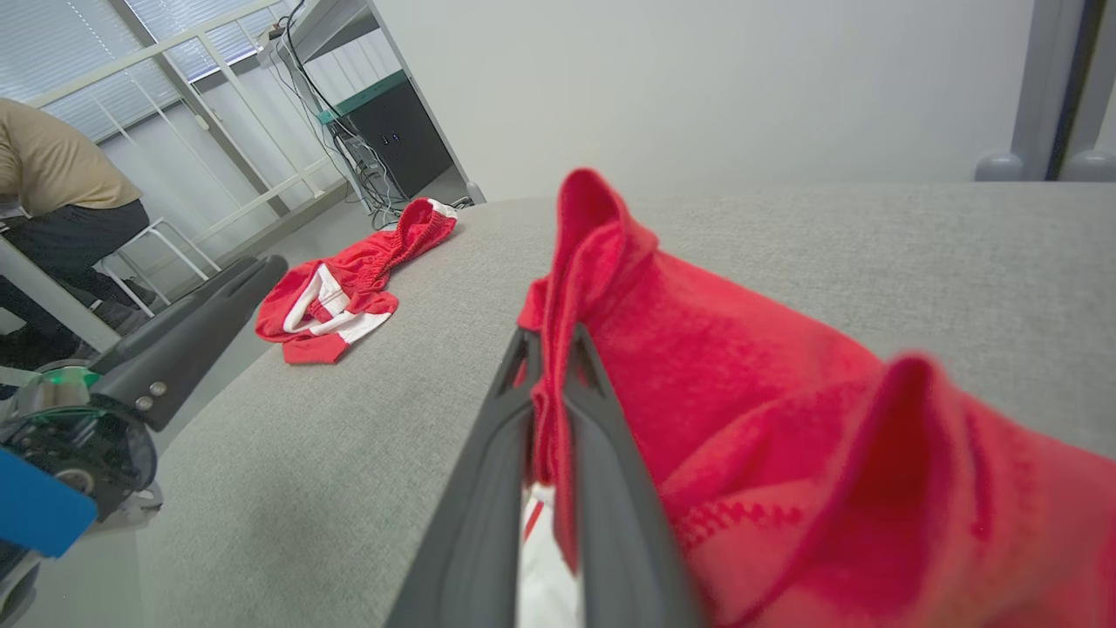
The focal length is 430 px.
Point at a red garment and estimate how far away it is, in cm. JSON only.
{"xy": [327, 303], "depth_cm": 39.2}
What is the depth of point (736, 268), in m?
0.248
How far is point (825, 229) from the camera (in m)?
0.251
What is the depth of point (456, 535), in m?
0.059
